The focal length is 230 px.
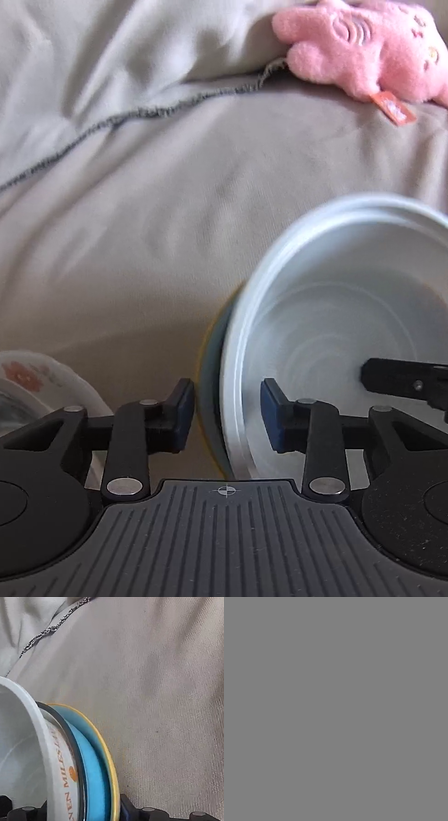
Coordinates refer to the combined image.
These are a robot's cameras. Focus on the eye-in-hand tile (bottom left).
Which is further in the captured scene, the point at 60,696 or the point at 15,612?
the point at 15,612

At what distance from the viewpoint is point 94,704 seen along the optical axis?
235 millimetres

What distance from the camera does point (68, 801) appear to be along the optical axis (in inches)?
3.03

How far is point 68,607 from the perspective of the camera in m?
0.383

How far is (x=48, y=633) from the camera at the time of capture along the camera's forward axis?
1.267 ft

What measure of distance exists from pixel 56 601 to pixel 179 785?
35.6 cm

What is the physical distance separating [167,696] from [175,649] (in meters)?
0.047

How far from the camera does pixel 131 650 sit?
9.21 inches

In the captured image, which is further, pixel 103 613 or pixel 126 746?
pixel 103 613

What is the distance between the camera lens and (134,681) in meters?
0.214

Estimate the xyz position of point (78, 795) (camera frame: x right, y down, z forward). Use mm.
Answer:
(-13, 33, 84)

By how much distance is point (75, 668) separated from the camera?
28.2 centimetres

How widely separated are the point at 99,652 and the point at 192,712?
14.0cm

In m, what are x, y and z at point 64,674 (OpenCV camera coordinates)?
(-0.060, -0.046, 0.293)

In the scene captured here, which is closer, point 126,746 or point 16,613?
point 126,746

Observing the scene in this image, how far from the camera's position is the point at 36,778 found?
0.149m

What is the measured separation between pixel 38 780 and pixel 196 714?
123 millimetres
